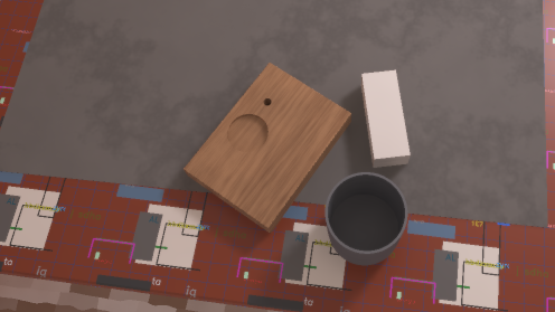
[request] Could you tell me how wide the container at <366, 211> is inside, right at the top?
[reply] 7.3cm
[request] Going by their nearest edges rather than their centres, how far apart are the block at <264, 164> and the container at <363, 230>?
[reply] 3.9cm
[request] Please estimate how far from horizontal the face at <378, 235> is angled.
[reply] 0°
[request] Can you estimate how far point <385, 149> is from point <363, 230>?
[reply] 8.7cm
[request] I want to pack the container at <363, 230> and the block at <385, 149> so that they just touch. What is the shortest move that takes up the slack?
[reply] 2.9cm
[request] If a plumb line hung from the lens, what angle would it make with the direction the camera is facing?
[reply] 19°
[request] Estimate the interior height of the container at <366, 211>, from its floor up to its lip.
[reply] 6.7cm
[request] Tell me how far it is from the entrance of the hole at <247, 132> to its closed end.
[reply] 0.5cm
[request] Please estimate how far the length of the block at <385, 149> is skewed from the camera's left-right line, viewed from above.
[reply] 85°
